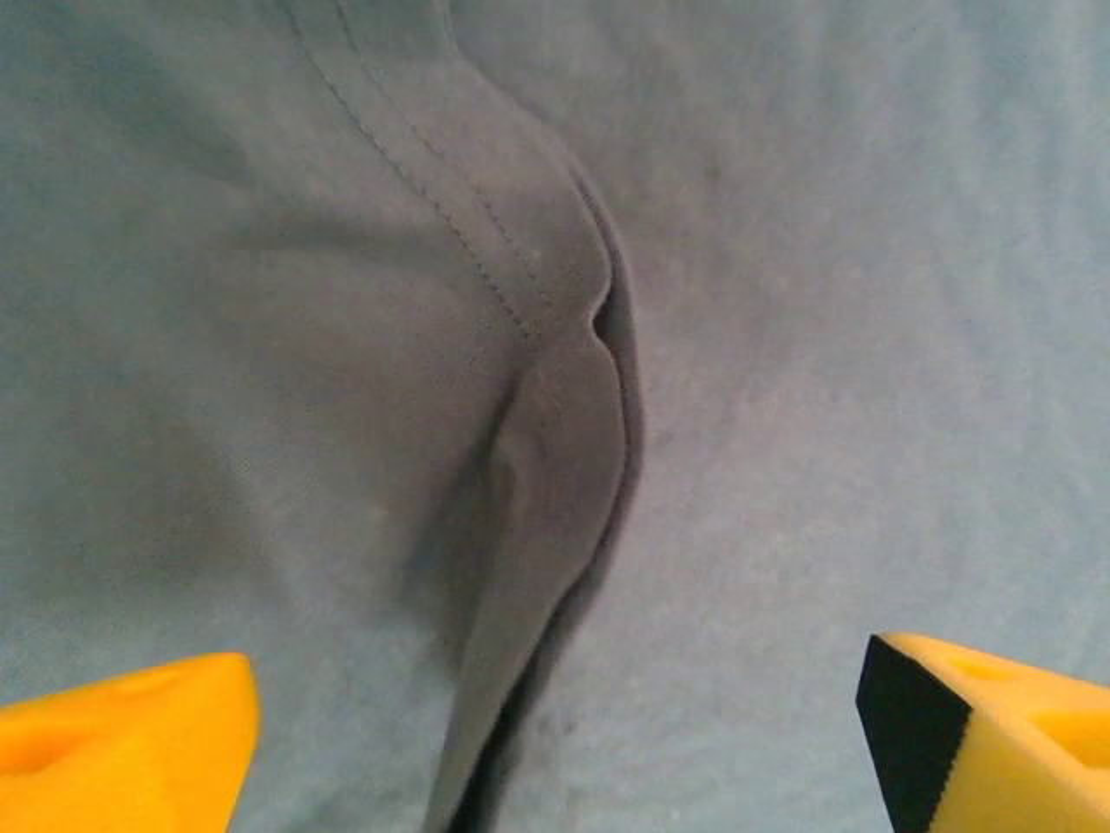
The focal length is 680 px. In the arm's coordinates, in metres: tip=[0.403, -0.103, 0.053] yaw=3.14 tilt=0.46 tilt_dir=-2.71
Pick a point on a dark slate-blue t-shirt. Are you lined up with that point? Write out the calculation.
Dark slate-blue t-shirt: at (833, 347)
Where the gripper would land: (471, 555)
Gap right in the picture ~ 0.083 m
Gap up in the picture ~ 0.033 m
Picture right, in the arm's axes = (cos(yaw), sin(yaw)) = (cos(3.14), sin(3.14)) = (-1.000, 0.002)
Picture up, in the arm's axes = (-sin(yaw), cos(yaw)) = (-0.002, -1.000)
Move = gap right * picture right + gap up * picture up = 0.083 * (-1.000, 0.002) + 0.033 * (-0.002, -1.000) = (-0.083, -0.033) m
Goal = tip + move = (0.403, -0.103) + (-0.083, -0.033) = (0.320, -0.136) m
Distance to move = sqrt((-0.083)**2 + (-0.033)**2) = 0.089 m
Lined up (within 0.02 m)? 0.089 >= 0.02, so no
